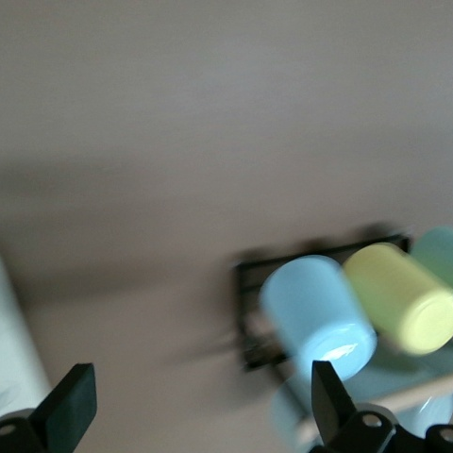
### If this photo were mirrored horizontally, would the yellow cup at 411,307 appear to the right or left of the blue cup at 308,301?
left

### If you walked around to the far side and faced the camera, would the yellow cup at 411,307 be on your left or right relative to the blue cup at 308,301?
left

